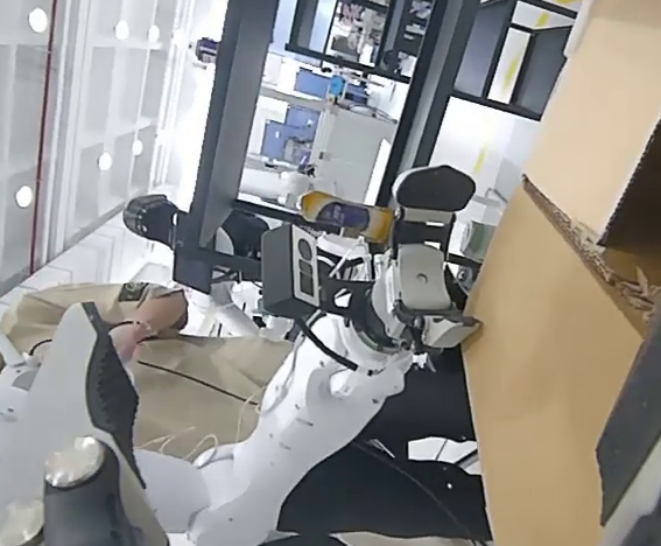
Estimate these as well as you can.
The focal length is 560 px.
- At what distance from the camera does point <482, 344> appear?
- 0.371 m
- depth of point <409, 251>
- 0.435 m
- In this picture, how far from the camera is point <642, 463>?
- 0.077 m
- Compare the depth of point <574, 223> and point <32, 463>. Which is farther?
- point <574, 223>
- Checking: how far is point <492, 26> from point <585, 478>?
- 1.919 m
